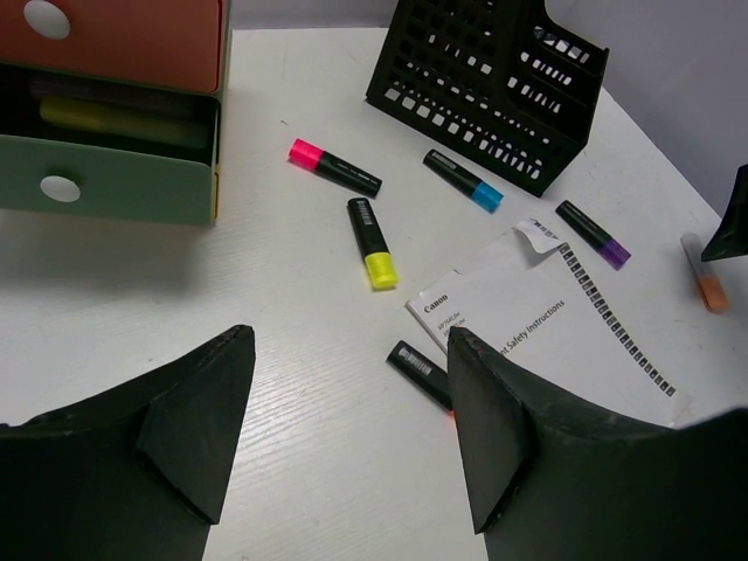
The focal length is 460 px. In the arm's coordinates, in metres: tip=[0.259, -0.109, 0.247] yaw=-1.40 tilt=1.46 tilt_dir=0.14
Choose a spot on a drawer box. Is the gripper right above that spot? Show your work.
Drawer box: at (144, 41)
Spot straight below the gripper: (266, 470)
Gap right in the picture: about -0.120 m
Gap up in the picture: about 0.204 m
Picture right, in the arm's axes = (cos(yaw), sin(yaw)) = (cos(-1.40), sin(-1.40)) = (0.170, -0.985)
Picture up, in the arm's axes = (-sin(yaw), cos(yaw)) = (0.985, 0.170)
Move = gap right * picture right + gap up * picture up = -0.120 * (0.170, -0.985) + 0.204 * (0.985, 0.170) = (0.181, 0.153) m
New position = tip + move = (0.259, -0.109) + (0.181, 0.153) = (0.440, 0.044) m
Length of the move = sqrt(0.181^2 + 0.153^2) = 0.237 m
Lined up (within 0.02 m)? 0.237 >= 0.02, so no
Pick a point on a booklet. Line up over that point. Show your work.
Booklet: at (526, 295)
Spot straight below the gripper: (266, 470)
Gap right in the picture: about 0.240 m
Gap up in the picture: about 0.182 m
Picture right, in the arm's axes = (cos(yaw), sin(yaw)) = (cos(-1.40), sin(-1.40)) = (0.170, -0.985)
Picture up, in the arm's axes = (-sin(yaw), cos(yaw)) = (0.985, 0.170)
Move = gap right * picture right + gap up * picture up = 0.240 * (0.170, -0.985) + 0.182 * (0.985, 0.170) = (0.220, -0.205) m
New position = tip + move = (0.259, -0.109) + (0.220, -0.205) = (0.479, -0.314) m
Length of the move = sqrt(0.220^2 + (-0.205)^2) = 0.301 m
Lined up before the move (within 0.02 m)? 0.301 >= 0.02, so no
